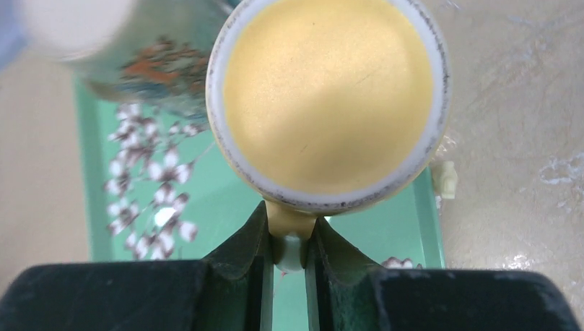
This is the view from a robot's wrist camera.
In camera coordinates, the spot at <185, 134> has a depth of 11.3 in.
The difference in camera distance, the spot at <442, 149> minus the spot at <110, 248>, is -2.8 in.
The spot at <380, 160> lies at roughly 3.0 in from the camera.
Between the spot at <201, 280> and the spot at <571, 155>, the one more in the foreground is the spot at <201, 280>.
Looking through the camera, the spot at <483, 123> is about 8.9 in away.
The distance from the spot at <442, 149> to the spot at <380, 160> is 7.1 in.
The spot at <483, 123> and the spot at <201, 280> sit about 9.7 in from each other.
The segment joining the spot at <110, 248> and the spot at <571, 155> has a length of 15.4 in.
